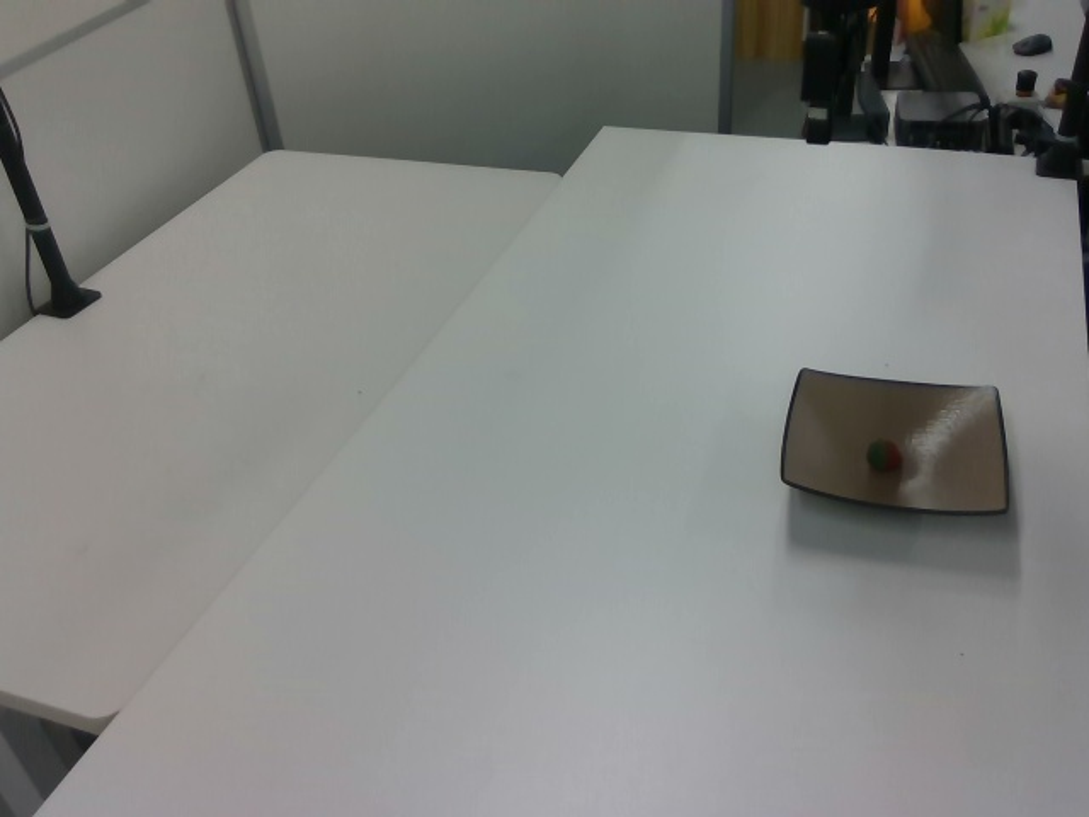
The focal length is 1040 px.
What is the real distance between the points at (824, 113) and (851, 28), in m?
0.085
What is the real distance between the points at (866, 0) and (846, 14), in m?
0.020
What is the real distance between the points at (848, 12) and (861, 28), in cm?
5.0
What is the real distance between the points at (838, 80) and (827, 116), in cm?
3.2
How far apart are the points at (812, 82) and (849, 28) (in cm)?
6.2
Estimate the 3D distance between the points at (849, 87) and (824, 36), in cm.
13.3
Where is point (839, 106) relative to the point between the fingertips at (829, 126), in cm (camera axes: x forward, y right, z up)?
2.9, 1.8, 2.8
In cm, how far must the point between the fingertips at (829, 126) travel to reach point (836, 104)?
4.4
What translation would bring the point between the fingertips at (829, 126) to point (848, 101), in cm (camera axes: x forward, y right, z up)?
2.2, 2.5, 3.1
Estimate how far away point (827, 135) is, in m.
0.963
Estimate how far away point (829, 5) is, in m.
0.915
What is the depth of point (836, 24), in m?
0.920
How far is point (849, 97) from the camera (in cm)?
102.7
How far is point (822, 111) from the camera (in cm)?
94.6
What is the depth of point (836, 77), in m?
0.938
